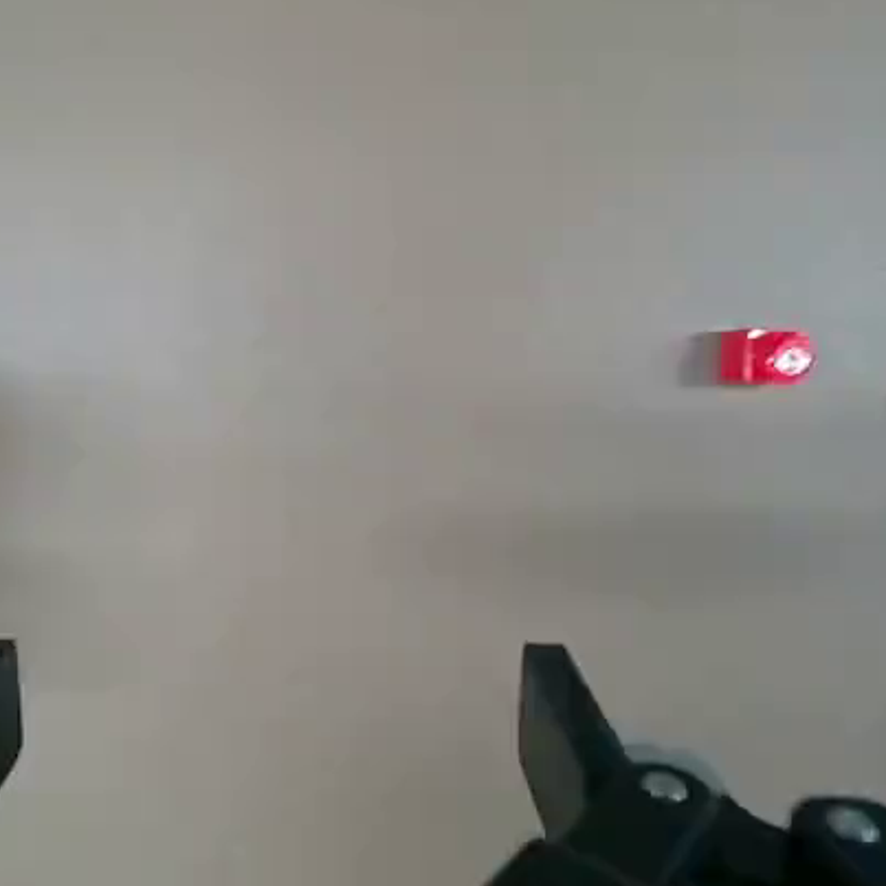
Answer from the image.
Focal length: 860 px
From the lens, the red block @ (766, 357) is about 19.4 inches away.
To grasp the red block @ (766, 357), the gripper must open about 1.3 inches.
